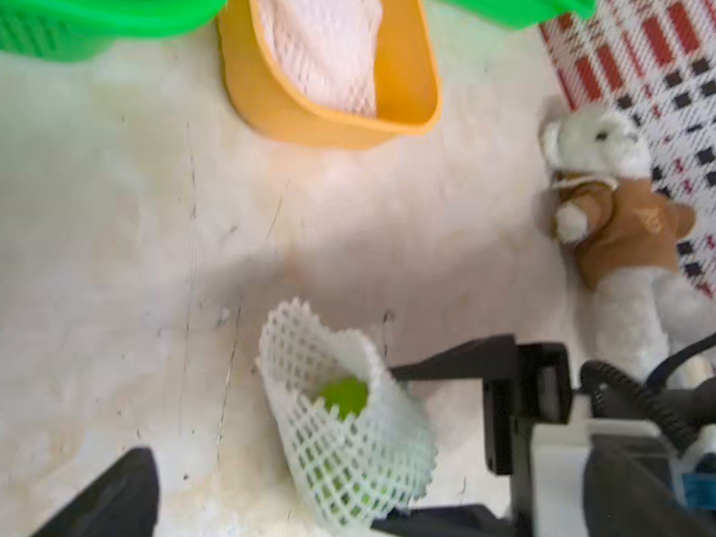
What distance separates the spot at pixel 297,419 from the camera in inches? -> 9.2
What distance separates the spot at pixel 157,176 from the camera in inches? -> 10.6
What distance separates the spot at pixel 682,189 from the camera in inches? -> 26.2
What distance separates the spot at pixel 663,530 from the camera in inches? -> 3.0
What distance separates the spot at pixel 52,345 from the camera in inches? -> 8.9
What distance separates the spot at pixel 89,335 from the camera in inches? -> 9.3
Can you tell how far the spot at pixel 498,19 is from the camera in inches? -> 22.2
